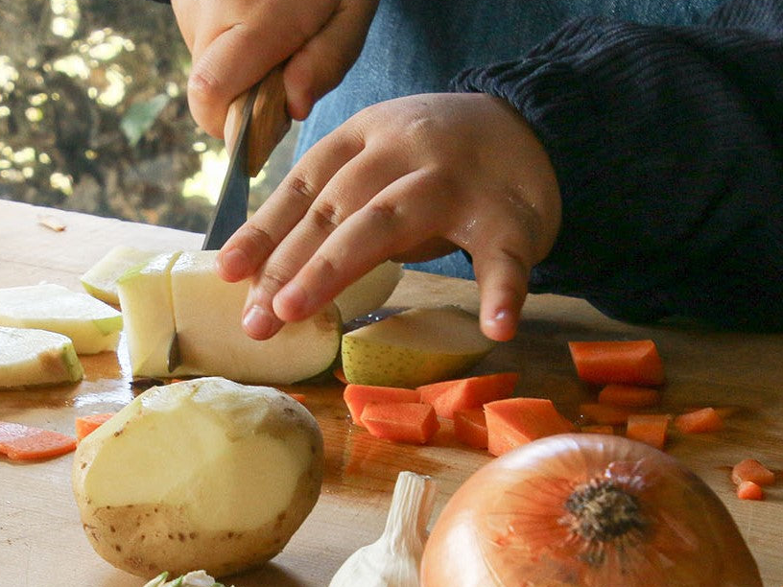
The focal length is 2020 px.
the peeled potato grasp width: 5.8 cm
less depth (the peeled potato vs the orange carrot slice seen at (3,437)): the peeled potato
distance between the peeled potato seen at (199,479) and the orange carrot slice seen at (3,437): 11.8 cm
